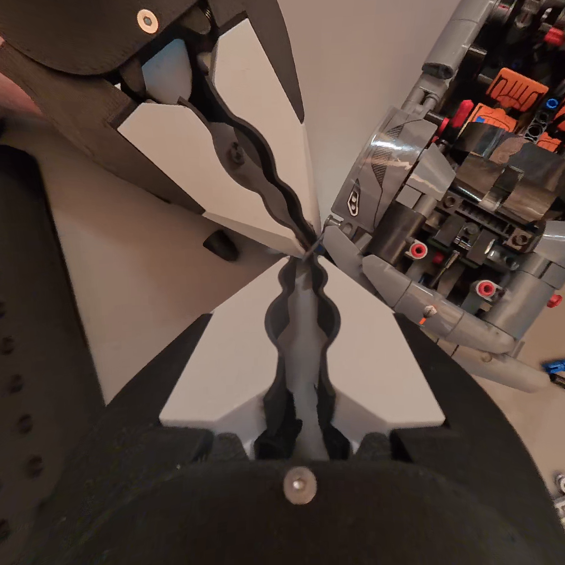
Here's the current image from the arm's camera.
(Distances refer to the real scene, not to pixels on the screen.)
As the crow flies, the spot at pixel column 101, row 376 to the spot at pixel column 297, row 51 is 24.5 centimeters.
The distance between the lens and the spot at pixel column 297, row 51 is 19.9 centimeters.
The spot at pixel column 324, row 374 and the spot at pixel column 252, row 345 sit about 2.2 centimeters from each other.
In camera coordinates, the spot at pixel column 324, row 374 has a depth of 7.4 centimeters.
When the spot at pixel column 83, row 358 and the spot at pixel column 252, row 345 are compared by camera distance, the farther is the spot at pixel column 83, row 358.
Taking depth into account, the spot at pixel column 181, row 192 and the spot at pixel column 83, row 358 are 12.3 centimeters apart.
